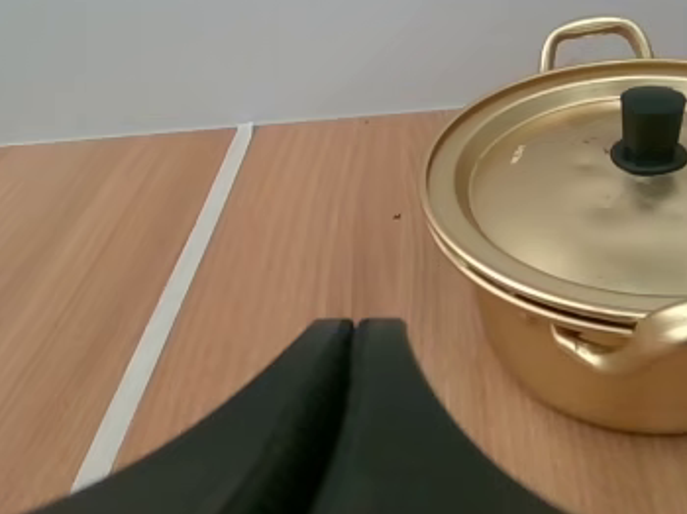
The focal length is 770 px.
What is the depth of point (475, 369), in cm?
30.2
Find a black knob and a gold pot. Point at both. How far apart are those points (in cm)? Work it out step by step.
Black knob: at (652, 126), depth ≈ 26.5 cm
Gold pot: at (668, 275), depth ≈ 23.5 cm
Difference across the image ≈ 4.8 cm
Depth difference = 26.5 - 23.5 = 3.0 cm
Total distance = sqrt(difference across the image^2 + depth difference^2) = sqrt(4.8^2 + 3.0^2) = 5.7 cm
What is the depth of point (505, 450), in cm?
26.7
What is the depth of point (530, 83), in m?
0.34
